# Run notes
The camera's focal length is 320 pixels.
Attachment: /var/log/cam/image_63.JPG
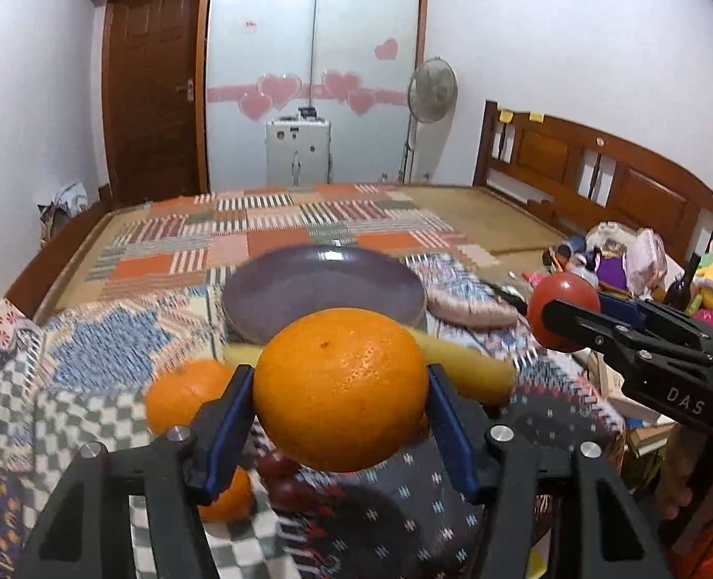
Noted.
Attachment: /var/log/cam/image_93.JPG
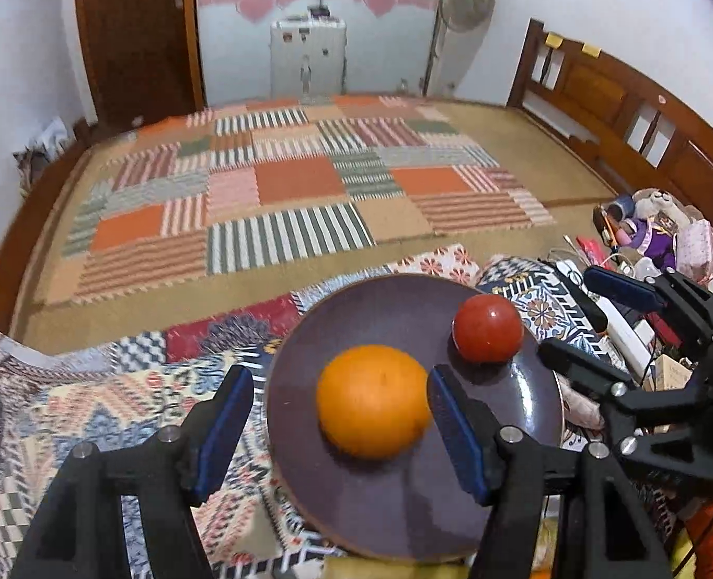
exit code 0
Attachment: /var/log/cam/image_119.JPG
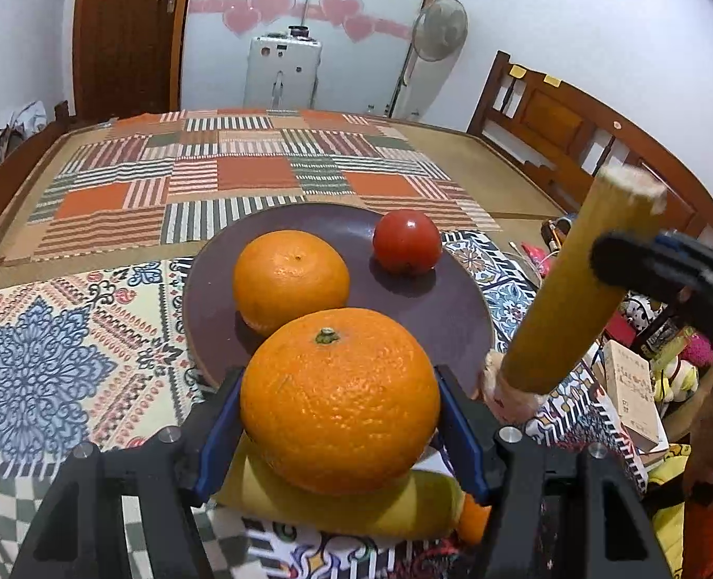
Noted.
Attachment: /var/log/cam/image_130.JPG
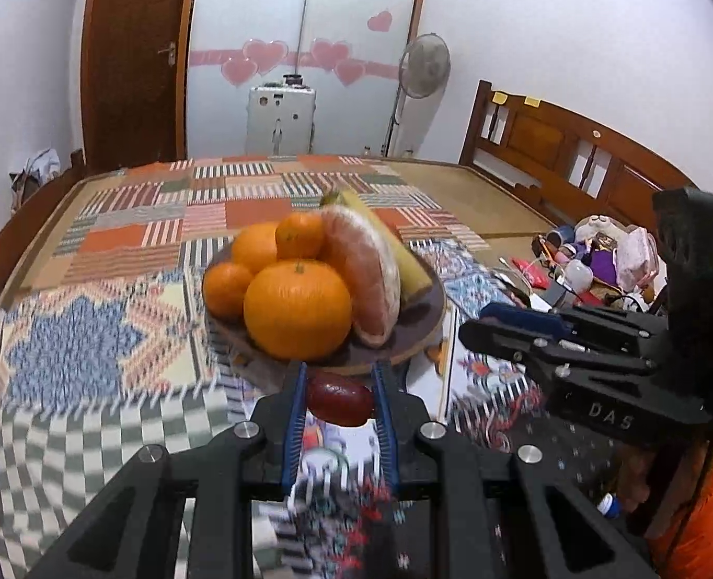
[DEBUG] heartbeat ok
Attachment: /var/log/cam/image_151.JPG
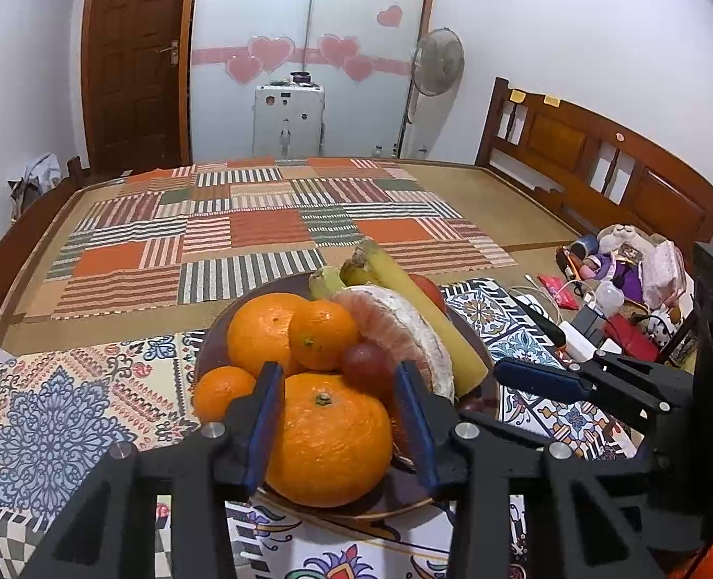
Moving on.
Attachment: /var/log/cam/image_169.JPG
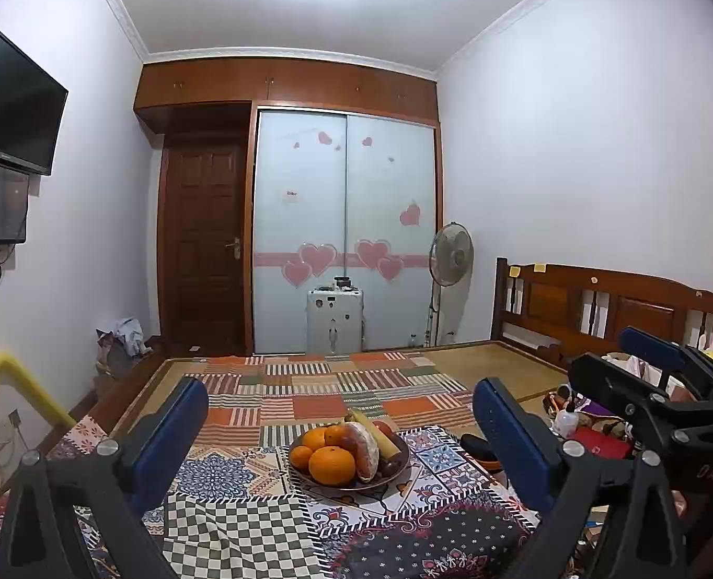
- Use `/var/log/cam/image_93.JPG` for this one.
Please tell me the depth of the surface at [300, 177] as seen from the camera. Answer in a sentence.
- The camera is 67.3 cm from the surface at [300, 177].
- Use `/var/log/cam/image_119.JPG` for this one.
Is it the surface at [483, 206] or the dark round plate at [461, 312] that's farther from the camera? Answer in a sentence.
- My answer is the surface at [483, 206].
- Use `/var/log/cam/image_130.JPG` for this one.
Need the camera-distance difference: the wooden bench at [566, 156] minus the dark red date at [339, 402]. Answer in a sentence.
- Depth difference is 97.7 cm.
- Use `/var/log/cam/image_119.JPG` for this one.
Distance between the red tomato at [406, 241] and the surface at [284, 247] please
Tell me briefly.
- Straight line: 8.7 cm.
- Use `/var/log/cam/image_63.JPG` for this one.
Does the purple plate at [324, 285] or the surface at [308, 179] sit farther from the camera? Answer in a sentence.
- The surface at [308, 179] lies farther out.
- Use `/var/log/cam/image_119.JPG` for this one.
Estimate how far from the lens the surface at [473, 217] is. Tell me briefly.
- Approximately 78.5 cm.
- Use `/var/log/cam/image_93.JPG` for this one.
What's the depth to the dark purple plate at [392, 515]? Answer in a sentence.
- The camera is 14.8 cm from the dark purple plate at [392, 515].
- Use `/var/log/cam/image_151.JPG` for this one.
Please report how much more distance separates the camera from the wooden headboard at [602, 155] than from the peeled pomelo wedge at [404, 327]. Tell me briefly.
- 78.5 cm farther.
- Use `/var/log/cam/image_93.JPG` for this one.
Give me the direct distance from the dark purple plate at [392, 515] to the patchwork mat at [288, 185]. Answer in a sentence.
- The distance is about 63.2 cm.
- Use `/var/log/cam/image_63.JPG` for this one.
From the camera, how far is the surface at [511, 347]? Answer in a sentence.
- That's 28.3 cm.
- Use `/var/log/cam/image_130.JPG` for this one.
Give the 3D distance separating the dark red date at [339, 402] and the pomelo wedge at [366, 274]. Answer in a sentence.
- That's roughly 11.5 cm.
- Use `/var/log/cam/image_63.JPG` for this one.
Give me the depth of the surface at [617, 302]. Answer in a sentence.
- It's 15.7 cm away.
